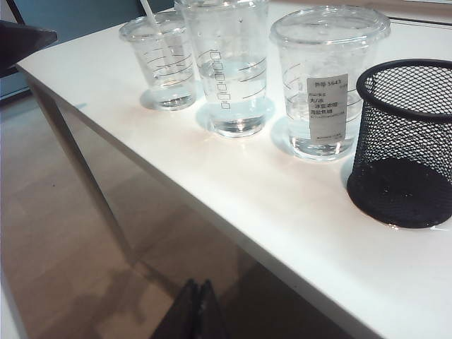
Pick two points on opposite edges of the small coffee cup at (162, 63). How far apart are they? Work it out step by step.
Real span: about 12.6 cm
Opposite edges: (147, 15), (178, 109)
Span in pixels = sqrt((178 - 147)^2 + (109 - 15)^2) = 99 px
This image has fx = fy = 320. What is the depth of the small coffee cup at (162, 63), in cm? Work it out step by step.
Depth = focal length * real span / span in pixels = 320 * 12.6 / 99 = 40.7 cm
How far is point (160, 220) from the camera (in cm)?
133.2
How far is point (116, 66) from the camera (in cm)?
61.7
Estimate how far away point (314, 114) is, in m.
0.286
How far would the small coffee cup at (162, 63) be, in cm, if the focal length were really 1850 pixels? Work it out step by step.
Depth = focal length * real span / span in pixels = 1850 * 12.6 / 99 = 235.5 cm
